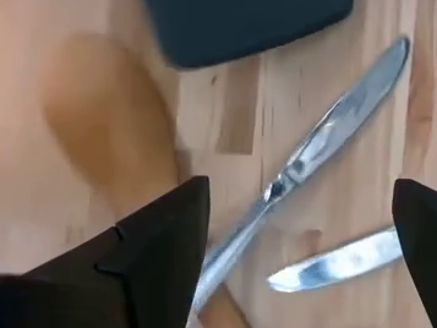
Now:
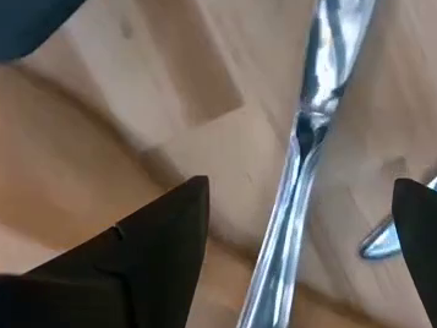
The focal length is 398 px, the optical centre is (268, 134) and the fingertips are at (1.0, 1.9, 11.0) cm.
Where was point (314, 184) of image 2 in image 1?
[265, 222]
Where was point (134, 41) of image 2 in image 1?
[213, 89]
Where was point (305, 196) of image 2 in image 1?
[256, 227]
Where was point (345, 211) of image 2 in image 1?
[272, 249]
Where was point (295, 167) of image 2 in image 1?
[261, 206]
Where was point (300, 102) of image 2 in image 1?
[283, 168]
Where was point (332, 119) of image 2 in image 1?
[295, 188]
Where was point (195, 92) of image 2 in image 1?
[230, 133]
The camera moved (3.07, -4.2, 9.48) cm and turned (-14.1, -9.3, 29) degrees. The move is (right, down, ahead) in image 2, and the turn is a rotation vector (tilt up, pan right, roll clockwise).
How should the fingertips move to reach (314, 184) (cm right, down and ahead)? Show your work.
Same point in image 1: (265, 222)
Lens distortion: small
Without the rotation = (265, 222) rotated by (14.1, 9.3, -29) degrees = (346, 102)
Shift in y = 102 - 184 = -82 px
Pixels from centre = 102 - 134 = -32 px
Depth = (focal length * move down - pixels from centre * move ahead) / shift = (398 * (-4.2) - (-32) * 9.48) / (-82) = (-1671.6 - (-303.36)) / (-82) = -1368.24 / (-82) = 16.7 cm
Right of the camera = (x - centre x) * depth / focal length = (314 - 268) * 16.7 / 398 = 1.9 cm
Down from the camera = (y - centre y) * depth / focal length = (184 - 134) * 16.7 / 398 = 2.1 cm
From the fingertips = (right, down, depth) - fingertips = (1.9, 2.1, 16.7) - (1.0, 1.9, 11.0) = (0.9, 0.2, 5.7) cm
Would closing now pinch that exact spot? no
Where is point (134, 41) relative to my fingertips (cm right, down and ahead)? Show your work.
Same point in image 1: (213, 89)
Lens distortion: small
Without the rotation = (213, 89) rotated by (14.1, 9.3, -29) degrees = (234, 8)
Shift in x = 234 - 134 = 100 px
Pixels from centre = 234 - 268 = -34 px
Depth = (focal length * move right - pixels from centre * move ahead) / shift = (398 * 3.07 - (-34) * 9.48) / 100 = (1221.86 - (-322.32)) / 100 = 1544.18 / 100 = 15.4 cm
Right of the camera = (x - centre x) * depth / focal length = (134 - 268) * 15.4 / 398 = -5.2 cm
Down from the camera = (y - centre y) * depth / focal length = (41 - 134) * 15.4 / 398 = -3.6 cm
From the fingertips = (right, down, depth) - fingertips = (-5.2, -3.6, 15.4) - (1.0, 1.9, 11.0) = (-6.2, -5.5, 4.4) cm
Would closing now pinch that exact spot? no
